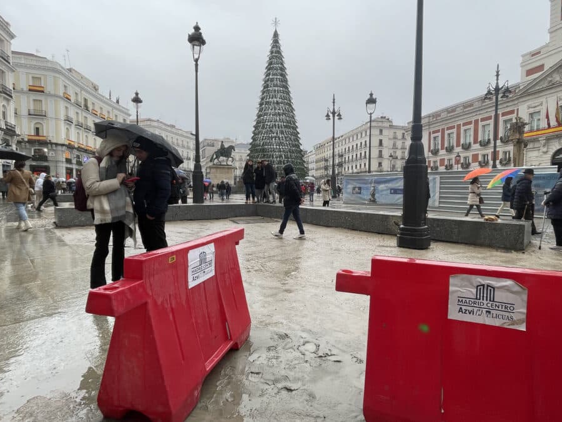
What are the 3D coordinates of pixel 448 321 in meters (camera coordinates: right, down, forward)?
(0.82, 0.54, 1.59)

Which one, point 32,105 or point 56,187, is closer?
point 56,187

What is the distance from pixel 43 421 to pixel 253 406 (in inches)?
43.8

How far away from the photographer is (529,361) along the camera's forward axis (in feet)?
4.79

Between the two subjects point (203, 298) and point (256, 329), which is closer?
point (203, 298)

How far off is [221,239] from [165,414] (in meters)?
1.22

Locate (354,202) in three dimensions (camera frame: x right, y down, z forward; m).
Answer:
(4.71, -0.52, 21.15)

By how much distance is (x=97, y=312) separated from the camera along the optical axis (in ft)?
4.98

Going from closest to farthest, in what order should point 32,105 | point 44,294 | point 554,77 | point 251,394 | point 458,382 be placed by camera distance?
1. point 458,382
2. point 251,394
3. point 44,294
4. point 554,77
5. point 32,105

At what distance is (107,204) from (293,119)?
2268cm

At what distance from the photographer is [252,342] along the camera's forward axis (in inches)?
109

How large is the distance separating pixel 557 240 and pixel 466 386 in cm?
669

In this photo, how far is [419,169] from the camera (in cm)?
629

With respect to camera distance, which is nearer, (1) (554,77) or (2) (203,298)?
(2) (203,298)

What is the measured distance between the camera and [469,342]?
156 centimetres

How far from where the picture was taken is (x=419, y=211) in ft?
20.8

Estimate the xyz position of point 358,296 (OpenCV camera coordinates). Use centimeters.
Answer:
(89, 97, 380)

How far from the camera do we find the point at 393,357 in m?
1.71

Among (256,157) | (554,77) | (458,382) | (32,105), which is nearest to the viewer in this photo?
(458,382)

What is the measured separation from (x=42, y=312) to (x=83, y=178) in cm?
137

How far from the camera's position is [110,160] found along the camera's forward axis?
340 cm

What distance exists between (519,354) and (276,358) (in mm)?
1584

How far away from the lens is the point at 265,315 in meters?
3.34
